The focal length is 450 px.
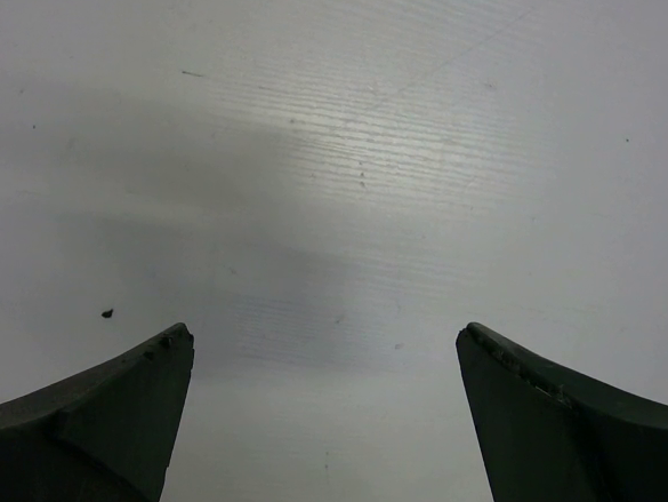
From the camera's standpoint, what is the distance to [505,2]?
22.2cm

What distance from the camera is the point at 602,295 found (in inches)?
10.44

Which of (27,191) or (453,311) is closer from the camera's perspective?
(27,191)

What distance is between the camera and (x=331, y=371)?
25.3 centimetres

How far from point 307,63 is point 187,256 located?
112mm

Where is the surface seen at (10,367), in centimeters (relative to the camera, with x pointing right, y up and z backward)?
(-17.0, -6.1, -23.0)

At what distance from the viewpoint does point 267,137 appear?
221 mm

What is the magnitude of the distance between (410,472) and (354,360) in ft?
0.285

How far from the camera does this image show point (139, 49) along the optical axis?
0.206 meters

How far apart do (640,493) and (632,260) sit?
24.2 cm

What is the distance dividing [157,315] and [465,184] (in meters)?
0.177

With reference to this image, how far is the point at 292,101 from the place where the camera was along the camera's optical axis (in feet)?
0.719

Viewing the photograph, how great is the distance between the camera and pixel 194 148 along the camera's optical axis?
21.8cm

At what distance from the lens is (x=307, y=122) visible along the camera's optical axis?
222mm

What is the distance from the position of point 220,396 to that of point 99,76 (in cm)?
17.3

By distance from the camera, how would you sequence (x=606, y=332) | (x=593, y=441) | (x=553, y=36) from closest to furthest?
(x=593, y=441) → (x=553, y=36) → (x=606, y=332)

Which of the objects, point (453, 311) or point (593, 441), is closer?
point (593, 441)

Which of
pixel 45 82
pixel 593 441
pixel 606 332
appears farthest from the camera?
pixel 606 332

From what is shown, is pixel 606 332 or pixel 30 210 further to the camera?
pixel 606 332

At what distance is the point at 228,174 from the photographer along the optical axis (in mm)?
223

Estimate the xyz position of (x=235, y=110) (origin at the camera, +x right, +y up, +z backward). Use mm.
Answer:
(-47, 67, -217)

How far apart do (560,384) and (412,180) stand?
159 mm

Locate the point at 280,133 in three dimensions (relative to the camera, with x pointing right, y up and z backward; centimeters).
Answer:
(-2.6, 5.8, -22.2)
